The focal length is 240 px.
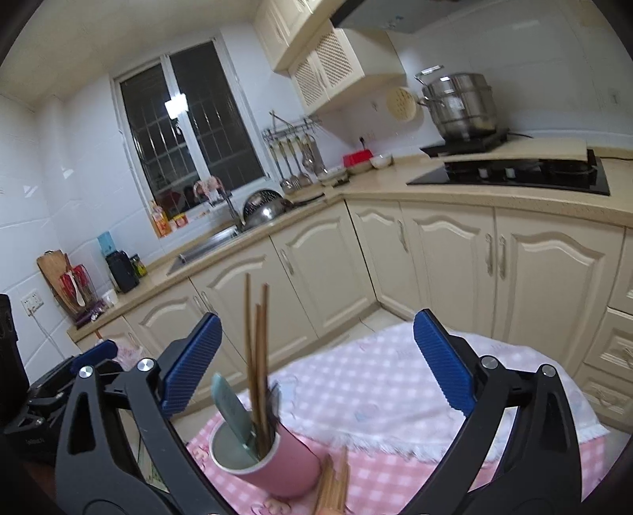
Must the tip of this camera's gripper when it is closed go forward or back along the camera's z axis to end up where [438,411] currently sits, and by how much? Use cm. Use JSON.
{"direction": "forward", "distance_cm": 8.4}

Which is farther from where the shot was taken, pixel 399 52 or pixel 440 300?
pixel 399 52

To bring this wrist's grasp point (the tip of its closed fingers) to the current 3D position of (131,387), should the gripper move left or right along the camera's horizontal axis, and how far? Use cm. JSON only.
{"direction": "left", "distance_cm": 5.9}

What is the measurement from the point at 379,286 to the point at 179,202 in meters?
1.431

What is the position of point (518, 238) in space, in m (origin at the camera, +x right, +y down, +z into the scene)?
(0.537, -0.014, 0.494)

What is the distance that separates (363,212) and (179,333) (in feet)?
3.569

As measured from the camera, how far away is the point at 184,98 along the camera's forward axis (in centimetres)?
134.6

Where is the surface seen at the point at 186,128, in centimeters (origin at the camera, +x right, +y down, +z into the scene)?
(-93.5, -81.9, 140.7)

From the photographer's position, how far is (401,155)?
147.7 cm

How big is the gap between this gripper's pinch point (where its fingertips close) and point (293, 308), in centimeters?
115.9

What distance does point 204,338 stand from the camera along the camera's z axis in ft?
0.292

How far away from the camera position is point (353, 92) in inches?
49.83

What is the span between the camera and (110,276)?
3.760 feet

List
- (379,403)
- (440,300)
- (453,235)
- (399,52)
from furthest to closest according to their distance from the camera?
(399,52), (440,300), (453,235), (379,403)

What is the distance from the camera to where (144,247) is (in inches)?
52.55

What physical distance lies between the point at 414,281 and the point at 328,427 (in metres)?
0.900

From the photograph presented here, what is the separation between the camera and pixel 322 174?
1.732 m

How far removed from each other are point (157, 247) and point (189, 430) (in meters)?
1.185

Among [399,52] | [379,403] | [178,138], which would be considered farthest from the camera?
[178,138]

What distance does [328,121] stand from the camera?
1.732 metres

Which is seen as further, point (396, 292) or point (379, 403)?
point (396, 292)

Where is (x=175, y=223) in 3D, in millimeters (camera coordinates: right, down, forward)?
(-976, -139, 1461)

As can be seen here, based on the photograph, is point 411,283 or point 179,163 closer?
point 411,283

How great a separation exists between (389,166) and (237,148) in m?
1.075

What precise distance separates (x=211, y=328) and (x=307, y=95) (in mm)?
1777

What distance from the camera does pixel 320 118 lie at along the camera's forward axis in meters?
1.701

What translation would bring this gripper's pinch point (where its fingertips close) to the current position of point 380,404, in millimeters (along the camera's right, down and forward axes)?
(79, 171, 132)
